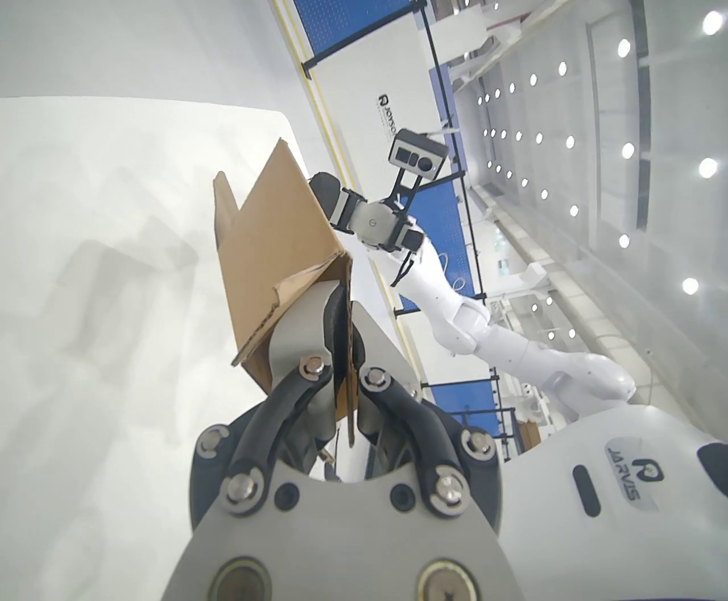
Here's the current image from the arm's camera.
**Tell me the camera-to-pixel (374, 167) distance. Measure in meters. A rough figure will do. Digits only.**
2.8

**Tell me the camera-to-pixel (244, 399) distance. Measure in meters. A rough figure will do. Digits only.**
0.3

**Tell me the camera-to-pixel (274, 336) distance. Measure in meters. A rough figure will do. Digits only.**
0.1

